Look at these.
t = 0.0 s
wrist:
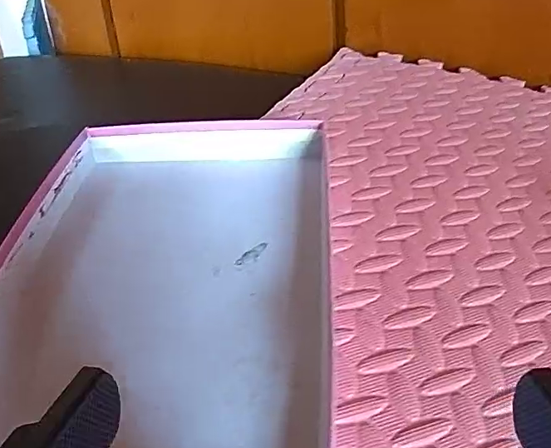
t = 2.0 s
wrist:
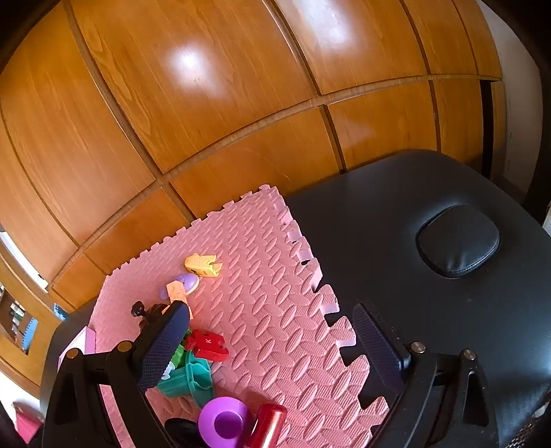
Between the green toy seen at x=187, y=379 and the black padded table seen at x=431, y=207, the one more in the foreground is the green toy.
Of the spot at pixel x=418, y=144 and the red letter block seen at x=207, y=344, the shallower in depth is the red letter block seen at x=207, y=344.
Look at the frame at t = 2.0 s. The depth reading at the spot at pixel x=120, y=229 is forty-six centimetres.
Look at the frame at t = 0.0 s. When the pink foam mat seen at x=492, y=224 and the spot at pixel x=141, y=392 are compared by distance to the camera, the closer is the spot at pixel x=141, y=392.
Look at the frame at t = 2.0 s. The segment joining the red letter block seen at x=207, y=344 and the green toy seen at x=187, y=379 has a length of four centimetres.
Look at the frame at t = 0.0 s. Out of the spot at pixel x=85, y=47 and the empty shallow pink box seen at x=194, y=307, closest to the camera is the empty shallow pink box seen at x=194, y=307.
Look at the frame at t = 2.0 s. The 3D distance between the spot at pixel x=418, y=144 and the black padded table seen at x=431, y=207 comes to thirty-three centimetres.
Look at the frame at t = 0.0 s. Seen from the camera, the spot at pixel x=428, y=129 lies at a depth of forty-one centimetres.
